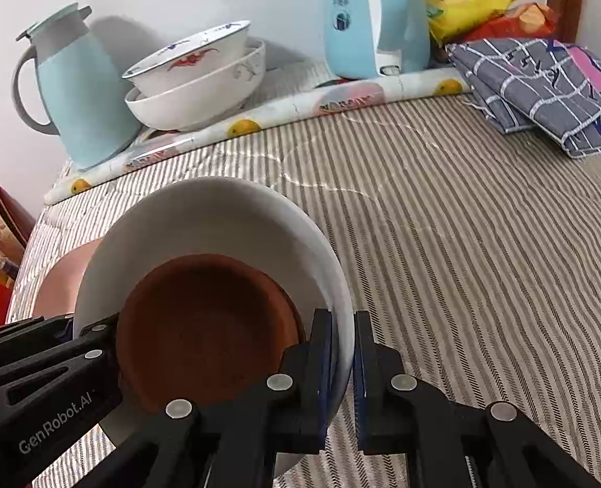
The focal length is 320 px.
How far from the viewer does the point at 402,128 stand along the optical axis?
310 millimetres

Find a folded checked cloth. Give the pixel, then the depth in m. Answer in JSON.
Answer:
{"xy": [555, 99], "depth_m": 0.237}

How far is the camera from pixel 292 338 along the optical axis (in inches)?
4.53

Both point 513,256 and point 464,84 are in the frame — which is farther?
point 464,84

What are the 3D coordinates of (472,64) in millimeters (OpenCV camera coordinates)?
(183, -199, 277)

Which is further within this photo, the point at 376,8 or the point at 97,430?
the point at 376,8

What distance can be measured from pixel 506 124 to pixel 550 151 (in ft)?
0.193

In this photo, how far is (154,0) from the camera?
0.342 metres

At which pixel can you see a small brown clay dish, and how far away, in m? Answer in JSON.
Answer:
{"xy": [209, 329], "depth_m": 0.128}

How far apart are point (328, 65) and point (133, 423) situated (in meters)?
0.449

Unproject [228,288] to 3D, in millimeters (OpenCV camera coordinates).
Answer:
(-30, 18, 129)

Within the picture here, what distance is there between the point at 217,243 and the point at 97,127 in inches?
14.23

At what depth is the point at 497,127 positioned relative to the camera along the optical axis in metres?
0.282

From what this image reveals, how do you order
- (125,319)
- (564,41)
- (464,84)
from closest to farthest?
(125,319) < (464,84) < (564,41)

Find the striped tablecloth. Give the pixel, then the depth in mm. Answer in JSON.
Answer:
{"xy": [492, 246], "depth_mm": 213}

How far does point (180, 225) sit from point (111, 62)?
39.3 cm

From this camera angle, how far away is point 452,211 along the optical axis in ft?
0.779

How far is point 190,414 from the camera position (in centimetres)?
6.9

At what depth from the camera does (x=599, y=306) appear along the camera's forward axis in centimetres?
16.1

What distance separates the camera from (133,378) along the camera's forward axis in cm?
10.6
